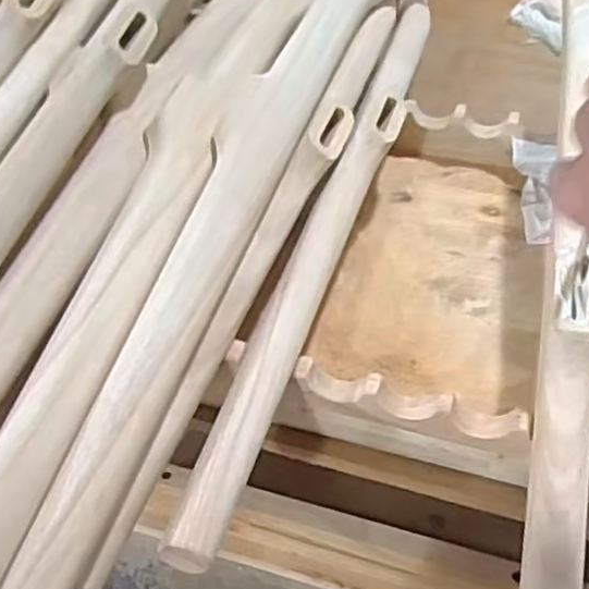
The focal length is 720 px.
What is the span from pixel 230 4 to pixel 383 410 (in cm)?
42.7

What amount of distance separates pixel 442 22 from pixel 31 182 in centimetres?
64.6

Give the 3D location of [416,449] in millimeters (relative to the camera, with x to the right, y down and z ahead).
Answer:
(88, 112, 511)

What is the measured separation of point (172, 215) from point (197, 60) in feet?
0.578

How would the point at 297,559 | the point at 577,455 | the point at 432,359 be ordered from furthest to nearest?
1. the point at 297,559
2. the point at 432,359
3. the point at 577,455

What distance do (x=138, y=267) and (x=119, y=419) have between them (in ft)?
0.385

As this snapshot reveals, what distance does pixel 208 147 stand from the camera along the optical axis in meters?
0.565

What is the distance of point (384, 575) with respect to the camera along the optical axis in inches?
23.07

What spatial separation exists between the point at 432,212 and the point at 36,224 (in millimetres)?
353

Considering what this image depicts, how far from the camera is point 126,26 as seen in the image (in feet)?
1.846

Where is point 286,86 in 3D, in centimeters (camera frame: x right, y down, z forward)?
(-0.6, -16.7, 59.4)

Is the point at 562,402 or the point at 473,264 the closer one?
the point at 562,402

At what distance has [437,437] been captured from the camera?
488 mm

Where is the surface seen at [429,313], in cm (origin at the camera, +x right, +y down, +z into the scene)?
(11.0, 1.6, 58.6)

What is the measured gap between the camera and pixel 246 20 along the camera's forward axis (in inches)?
26.57

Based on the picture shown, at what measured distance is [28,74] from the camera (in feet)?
1.953

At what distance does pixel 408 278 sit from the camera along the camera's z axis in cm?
61.3

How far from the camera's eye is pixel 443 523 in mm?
657

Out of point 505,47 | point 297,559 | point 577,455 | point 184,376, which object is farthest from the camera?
point 505,47

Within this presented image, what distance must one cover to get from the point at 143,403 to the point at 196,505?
69 mm

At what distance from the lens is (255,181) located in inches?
21.47

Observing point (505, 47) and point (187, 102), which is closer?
point (187, 102)

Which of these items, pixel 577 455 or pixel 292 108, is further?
pixel 292 108
